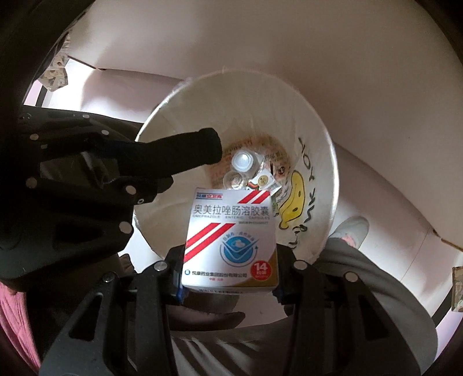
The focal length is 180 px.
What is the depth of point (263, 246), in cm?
7.9
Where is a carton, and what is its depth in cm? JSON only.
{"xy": [230, 245], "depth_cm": 8.0}
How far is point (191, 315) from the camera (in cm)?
21.8
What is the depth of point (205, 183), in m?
0.417
